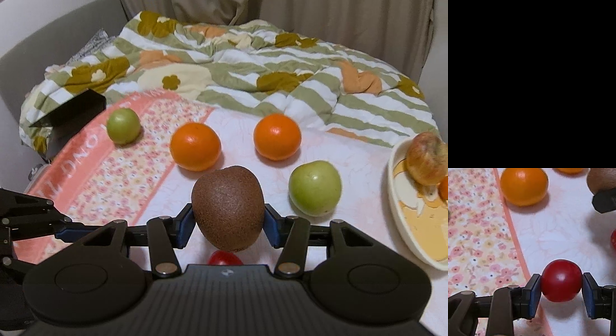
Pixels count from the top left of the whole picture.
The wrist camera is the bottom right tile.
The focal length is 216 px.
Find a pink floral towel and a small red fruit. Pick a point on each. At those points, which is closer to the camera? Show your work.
Pink floral towel: pixel (454, 245), depth ~ 21.5 cm
Small red fruit: pixel (561, 280), depth ~ 13.9 cm
Depths: 13.9 < 21.5
Answer: small red fruit
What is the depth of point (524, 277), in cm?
20.4
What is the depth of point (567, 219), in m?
0.256
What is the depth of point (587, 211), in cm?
26.8
